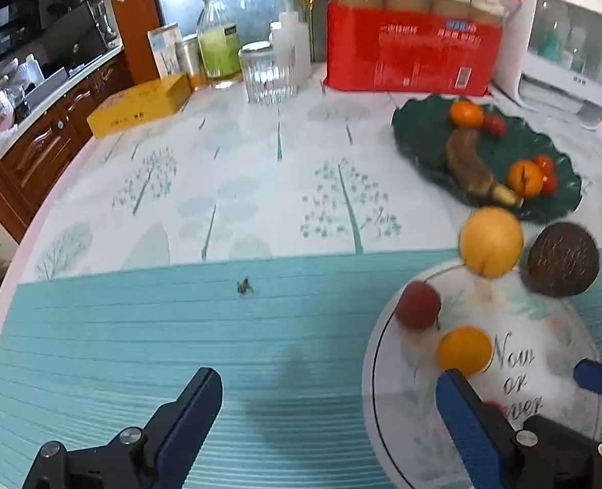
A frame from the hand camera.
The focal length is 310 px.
In camera coordinates, the surface at [514, 86] has a depth of 41cm.
The surface at [176, 437] lies at roughly 7cm from the camera.
Between the plate seen at [419, 459] and the small insect seen at [244, 287], the greater distance from the camera belongs to the small insect.
In the comparison between the yellow box seen at [139, 105] and the surface at [432, 139], the closer to the camera is the surface at [432, 139].
The distance from the camera to the surface at [228, 394] is 18cm.
The camera depth at the surface at [220, 47] is 46cm.
From the camera's viewpoint, the closer of the surface at [162, 137] and the surface at [414, 127] is the surface at [414, 127].
